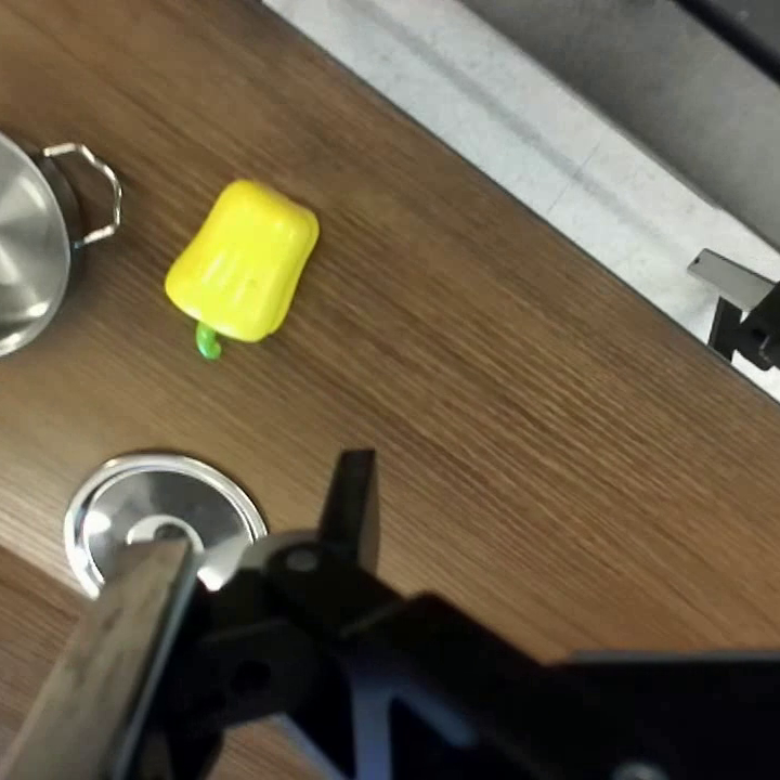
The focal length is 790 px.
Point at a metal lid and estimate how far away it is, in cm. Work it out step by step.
Pixel: (155, 496)
Edge pixels: (64, 527), (261, 517)
Span in pixels = sqrt((261 - 64)^2 + (527 - 517)^2) = 197 px
Physical span: about 10.0 cm
Depth = focal length * physical span / span in pixels = 790 * 10.0 / 197 = 40.1 cm
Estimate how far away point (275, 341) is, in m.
0.379
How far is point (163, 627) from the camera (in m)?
0.098
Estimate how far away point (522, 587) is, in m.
0.424
